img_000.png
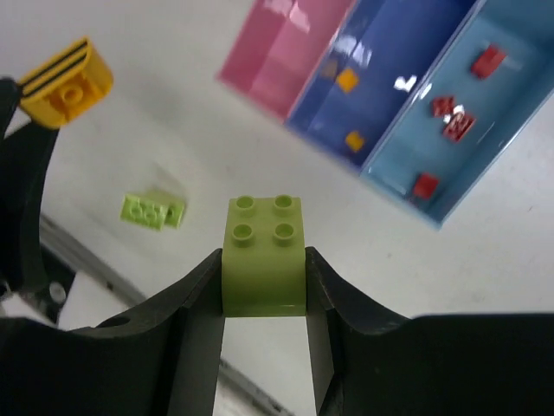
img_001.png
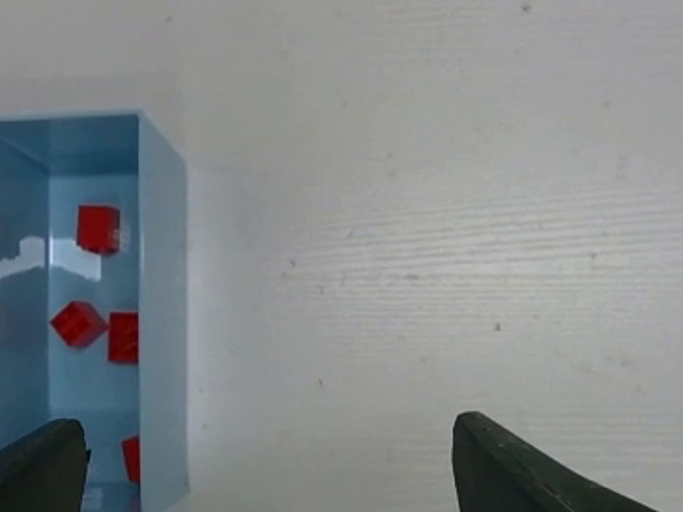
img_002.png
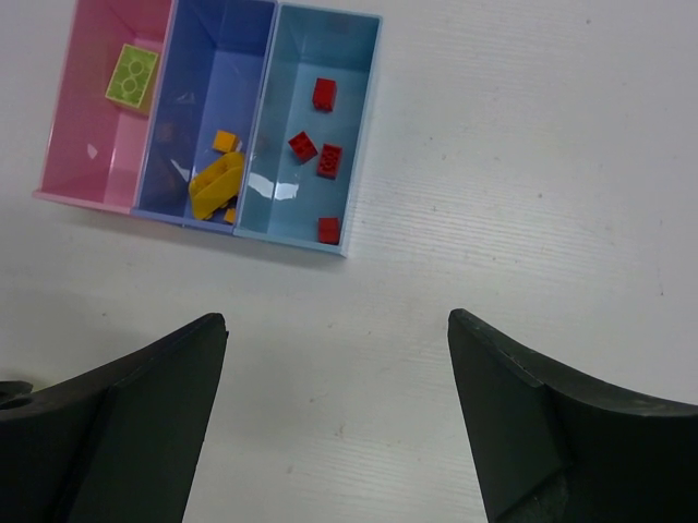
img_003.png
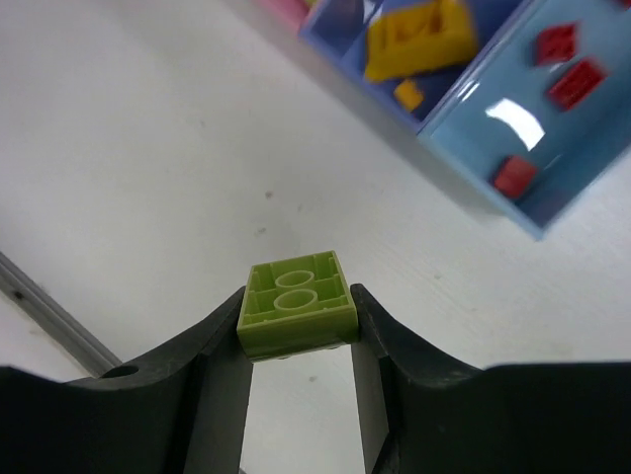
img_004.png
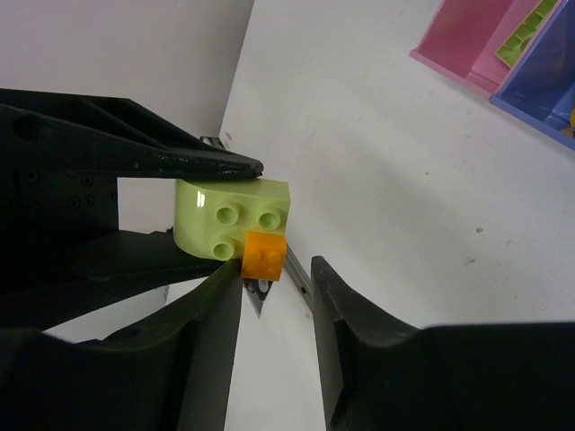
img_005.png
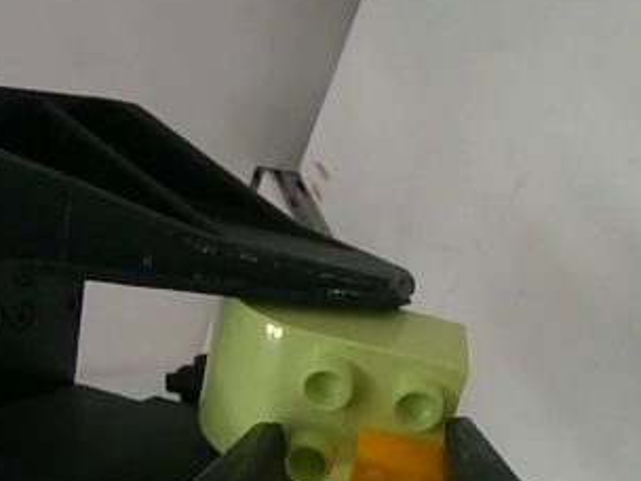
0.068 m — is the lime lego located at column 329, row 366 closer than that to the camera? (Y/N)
N

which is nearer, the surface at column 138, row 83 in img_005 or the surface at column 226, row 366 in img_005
Going with the surface at column 226, row 366 in img_005.

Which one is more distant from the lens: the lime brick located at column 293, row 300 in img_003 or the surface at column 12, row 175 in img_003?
The farther one is the surface at column 12, row 175 in img_003.

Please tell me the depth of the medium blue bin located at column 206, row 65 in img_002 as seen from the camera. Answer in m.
I'd estimate 0.359 m.

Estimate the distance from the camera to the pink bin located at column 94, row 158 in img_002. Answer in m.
Somewhere near 0.352 m.

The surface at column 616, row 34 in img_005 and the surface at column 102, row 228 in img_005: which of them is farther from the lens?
The surface at column 616, row 34 in img_005, by depth.

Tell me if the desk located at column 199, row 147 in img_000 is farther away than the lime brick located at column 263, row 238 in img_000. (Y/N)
Y

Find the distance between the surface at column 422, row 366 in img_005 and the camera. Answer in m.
About 0.141 m.

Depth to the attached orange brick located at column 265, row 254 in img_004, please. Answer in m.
Depth: 0.138 m.

